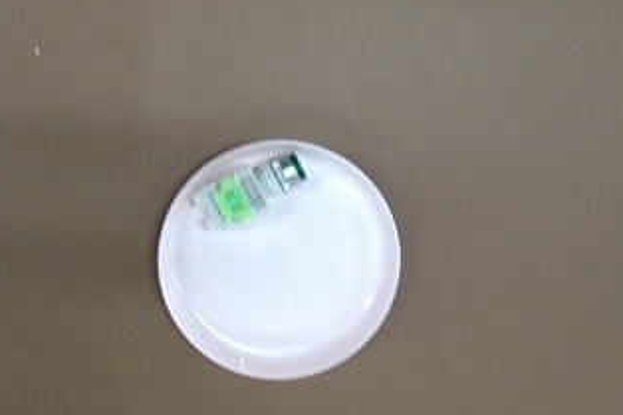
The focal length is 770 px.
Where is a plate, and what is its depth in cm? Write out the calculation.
Location: (280, 296)
Endpoints: (194, 174), (364, 344)
Apparent size = sqrt((364 - 194)**2 + (344 - 174)**2) = 240 px
Real size ~ 18.7 cm
Distance from the camera = focal length * real size / apparent size = 770 * 18.7 / 240 = 60.0 cm
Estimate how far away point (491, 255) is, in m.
0.612
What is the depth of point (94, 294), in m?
0.601
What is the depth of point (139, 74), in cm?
58.0
